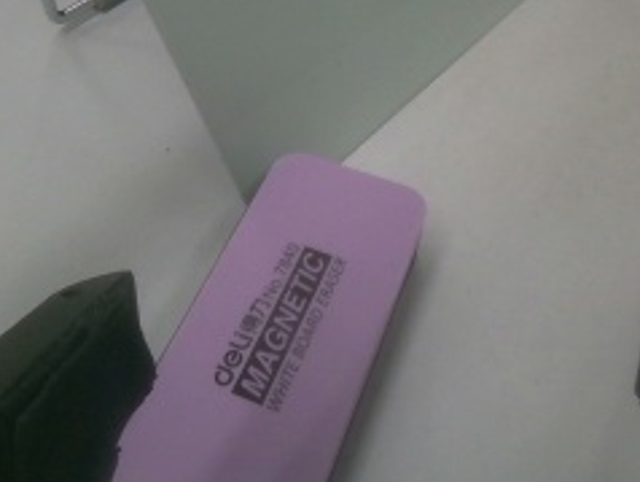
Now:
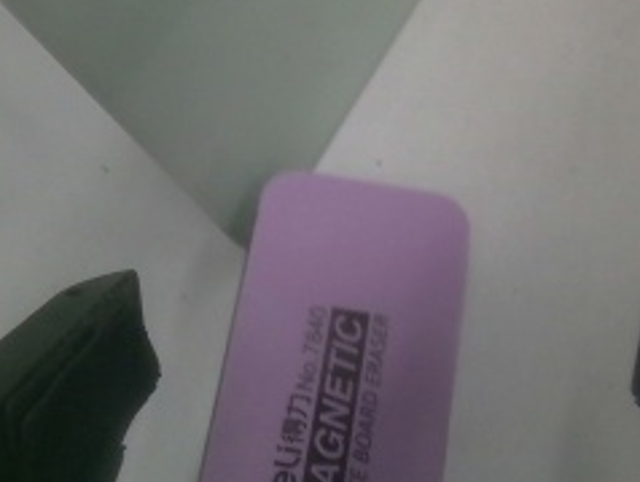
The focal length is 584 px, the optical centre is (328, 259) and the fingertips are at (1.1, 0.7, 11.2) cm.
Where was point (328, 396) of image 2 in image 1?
[284, 306]
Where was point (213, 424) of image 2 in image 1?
[190, 309]
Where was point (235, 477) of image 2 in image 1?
[195, 347]
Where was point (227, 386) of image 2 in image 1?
[208, 286]
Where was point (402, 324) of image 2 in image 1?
[355, 268]
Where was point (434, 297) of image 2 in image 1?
[386, 254]
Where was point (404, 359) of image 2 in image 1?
[352, 293]
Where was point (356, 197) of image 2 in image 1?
[342, 177]
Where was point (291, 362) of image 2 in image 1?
[263, 277]
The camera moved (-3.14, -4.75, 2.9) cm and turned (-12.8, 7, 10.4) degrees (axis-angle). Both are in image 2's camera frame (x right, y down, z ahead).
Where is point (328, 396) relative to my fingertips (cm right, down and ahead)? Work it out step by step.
Same point in image 1: (284, 306)
Lens distortion: small
With the camera's turn undone = (284, 306) rotated by (12.8, -7, -10.4) degrees = (208, 189)
Shift in y = 189 - 396 = -207 px
Pixels from centre = 189 - 259 = -70 px
Depth = (focal length * move down - pixels from centre * move ahead) / shift = (584 * (-4.75) - (-70) * 2.9) / (-207) = (-2774 - (-203)) / (-207) = -2571 / (-207) = 12.4 cm
Right of the camera = (x - centre x) * depth / focal length = (328 - 328) * 12.4 / 584 = 0.0 cm
Down from the camera = (y - centre y) * depth / focal length = (396 - 259) * 12.4 / 584 = 2.9 cm
From the fingertips = (right, down, depth) - fingertips = (0.0, 2.9, 12.4) - (1.1, 0.7, 11.2) = (-1.1, 2.2, 1.2) cm
If I closed now, would that point be between the fingertips? no
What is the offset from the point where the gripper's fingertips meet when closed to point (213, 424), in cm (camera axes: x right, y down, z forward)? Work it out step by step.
Same point in image 1: (190, 309)
Lens distortion: small
With the camera's turn undone = (190, 309) rotated by (12.8, -7, -10.4) degrees = (112, 210)
Shift in y = 210 - 424 = -214 px
Pixels from centre = 210 - 259 = -49 px
Depth = (focal length * move down - pixels from centre * move ahead) / shift = (584 * (-4.75) - (-49) * 2.9) / (-214) = (-2774 - (-142.1)) / (-214) = -2631.9 / (-214) = 12.3 cm
Right of the camera = (x - centre x) * depth / focal length = (213 - 328) * 12.3 / 584 = -2.4 cm
Down from the camera = (y - centre y) * depth / focal length = (424 - 259) * 12.3 / 584 = 3.5 cm
From the fingertips = (right, down, depth) - fingertips = (-2.4, 3.5, 12.3) - (1.1, 0.7, 11.2) = (-3.5, 2.8, 1.1) cm
If I closed now, would that point be between the fingertips? no
